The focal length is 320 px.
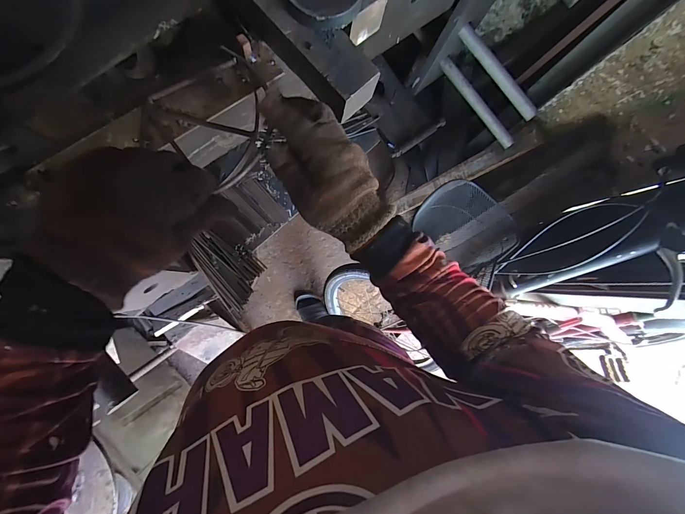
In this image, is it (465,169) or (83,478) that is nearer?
(83,478)

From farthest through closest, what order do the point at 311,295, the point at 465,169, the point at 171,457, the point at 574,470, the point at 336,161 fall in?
the point at 311,295
the point at 465,169
the point at 336,161
the point at 171,457
the point at 574,470

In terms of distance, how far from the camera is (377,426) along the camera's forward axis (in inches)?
8.32

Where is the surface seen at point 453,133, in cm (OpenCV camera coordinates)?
(39.6, -43.8, 114.2)

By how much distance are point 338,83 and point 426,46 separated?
1.820 feet

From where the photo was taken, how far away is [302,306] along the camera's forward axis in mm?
1259

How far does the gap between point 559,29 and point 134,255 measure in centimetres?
95.9

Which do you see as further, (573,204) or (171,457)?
(573,204)

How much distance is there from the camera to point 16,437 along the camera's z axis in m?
0.204

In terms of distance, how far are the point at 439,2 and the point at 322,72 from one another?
0.391 metres

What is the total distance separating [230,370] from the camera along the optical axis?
0.311 metres

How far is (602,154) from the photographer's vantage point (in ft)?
2.509

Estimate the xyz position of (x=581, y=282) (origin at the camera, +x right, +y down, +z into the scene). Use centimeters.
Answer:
(50.2, 5.4, 67.5)

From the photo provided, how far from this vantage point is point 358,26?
346 millimetres

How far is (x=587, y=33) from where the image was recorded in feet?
2.186

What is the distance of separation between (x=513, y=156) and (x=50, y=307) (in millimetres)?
993

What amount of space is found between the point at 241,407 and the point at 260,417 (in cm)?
2.5

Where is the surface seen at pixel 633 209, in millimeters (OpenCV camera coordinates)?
(453, -74, 500)

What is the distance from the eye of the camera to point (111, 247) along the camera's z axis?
22.2cm

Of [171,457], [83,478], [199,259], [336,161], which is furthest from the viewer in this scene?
[199,259]

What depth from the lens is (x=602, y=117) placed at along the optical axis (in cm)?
71.9

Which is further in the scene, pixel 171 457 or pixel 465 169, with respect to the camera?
pixel 465 169

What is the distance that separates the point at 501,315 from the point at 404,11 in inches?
18.89
